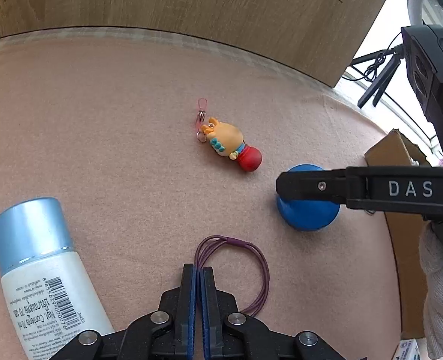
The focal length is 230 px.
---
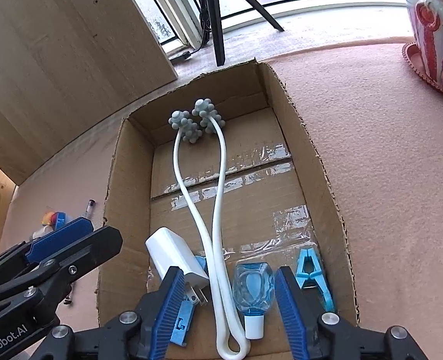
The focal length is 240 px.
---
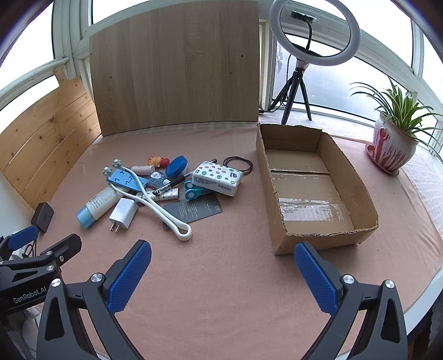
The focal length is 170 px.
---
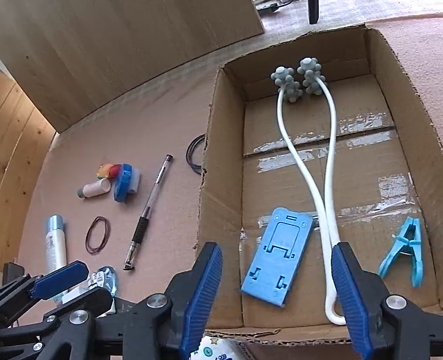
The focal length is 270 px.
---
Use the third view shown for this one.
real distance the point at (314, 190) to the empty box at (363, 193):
98 millimeters
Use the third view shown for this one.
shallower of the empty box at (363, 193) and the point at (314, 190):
The empty box at (363, 193)
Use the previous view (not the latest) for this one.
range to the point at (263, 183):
292 millimeters
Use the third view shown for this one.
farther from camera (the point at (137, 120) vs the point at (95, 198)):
The point at (137, 120)
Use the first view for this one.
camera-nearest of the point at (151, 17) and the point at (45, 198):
The point at (45, 198)
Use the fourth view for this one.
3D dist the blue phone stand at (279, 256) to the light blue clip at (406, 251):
98 millimeters
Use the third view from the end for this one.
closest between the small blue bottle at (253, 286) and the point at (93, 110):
The small blue bottle at (253, 286)
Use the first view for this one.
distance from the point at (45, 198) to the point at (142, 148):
76 millimeters
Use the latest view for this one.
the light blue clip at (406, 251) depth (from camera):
160 millimeters
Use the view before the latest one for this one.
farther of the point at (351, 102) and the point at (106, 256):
The point at (351, 102)
